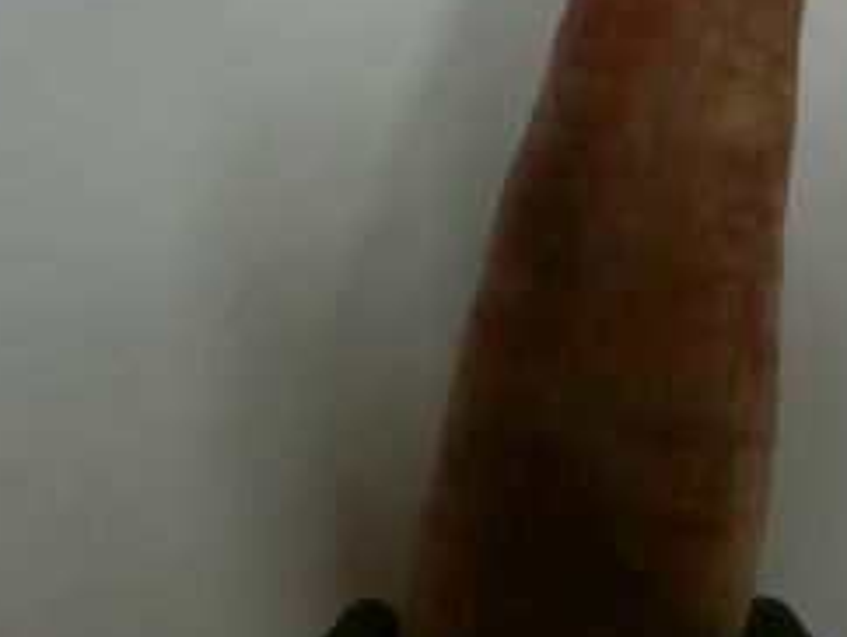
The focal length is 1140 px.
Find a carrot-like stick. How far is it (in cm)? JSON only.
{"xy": [603, 463], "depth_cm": 7.6}
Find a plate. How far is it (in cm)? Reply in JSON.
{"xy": [26, 15], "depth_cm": 10.7}
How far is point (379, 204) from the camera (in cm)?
10.4
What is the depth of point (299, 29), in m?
0.10
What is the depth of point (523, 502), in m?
0.08
